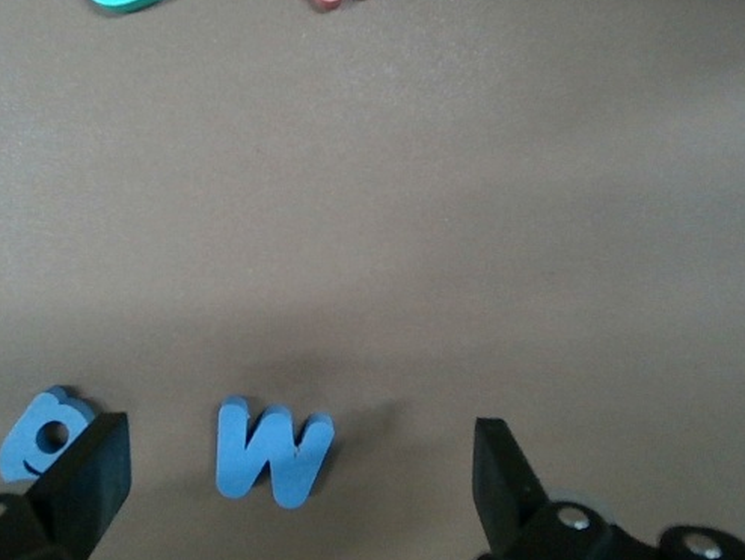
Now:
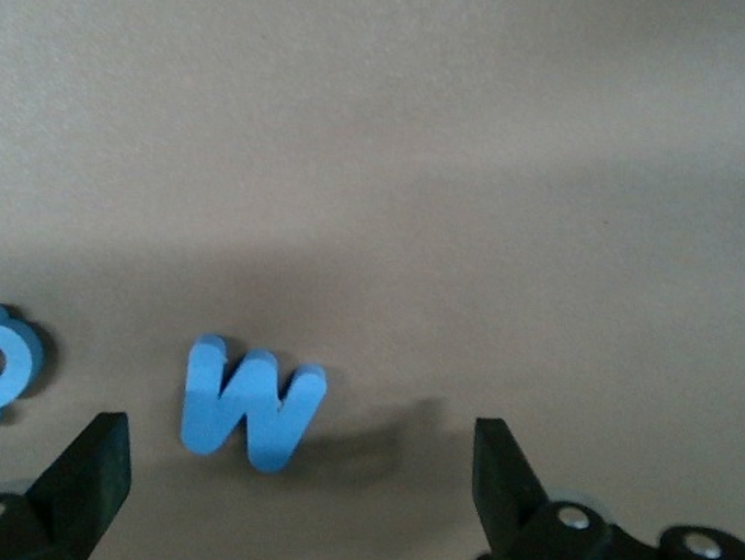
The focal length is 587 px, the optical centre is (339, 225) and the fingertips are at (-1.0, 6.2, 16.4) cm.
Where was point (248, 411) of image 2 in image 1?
[270, 457]
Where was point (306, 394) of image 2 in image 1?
[317, 439]
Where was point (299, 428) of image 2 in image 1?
[314, 467]
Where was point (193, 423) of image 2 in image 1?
[225, 472]
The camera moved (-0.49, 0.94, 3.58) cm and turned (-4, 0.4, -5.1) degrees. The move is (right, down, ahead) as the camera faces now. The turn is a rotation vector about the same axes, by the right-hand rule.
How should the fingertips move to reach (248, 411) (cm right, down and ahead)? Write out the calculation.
Same point in image 1: (270, 457)
Lens distortion: small
Corrected for the turn = (270, 457) rotated by (4, -0.4, 5.1) degrees = (249, 404)
Parallax in y = 404 - 411 = -7 px, too small to triangulate
Depth by eye ~ 15.9 cm
Right of the camera = (x - centre x) * depth / focal length = (248 - 339) * 15.9 / 587 = -2.5 cm
Down from the camera = (y - centre y) * depth / focal length = (411 - 225) * 15.9 / 587 = 5.0 cm
Offset = (right, down, depth) - fingertips = (-2.5, 5.0, 15.9) - (-1.0, 6.2, 16.4) = (-1.5, -1.2, -0.5) cm
Between the fingers? maybe
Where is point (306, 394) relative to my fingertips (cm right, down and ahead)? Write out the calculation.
Same point in image 1: (317, 439)
Lens distortion: small
Corrected for the turn = (317, 439) rotated by (4, -0.4, 5.1) degrees = (297, 391)
Parallax in x = 297 - 306 = -9 px, too small to triangulate
Depth by eye ~ 16.0 cm
Right of the camera = (x - centre x) * depth / focal length = (306 - 339) * 16.0 / 587 = -0.9 cm
Down from the camera = (y - centre y) * depth / focal length = (394 - 225) * 16.0 / 587 = 4.6 cm
Offset = (right, down, depth) - fingertips = (-0.9, 4.6, 16.0) - (-1.0, 6.2, 16.4) = (0.1, -1.6, -0.4) cm
Between the fingers? maybe
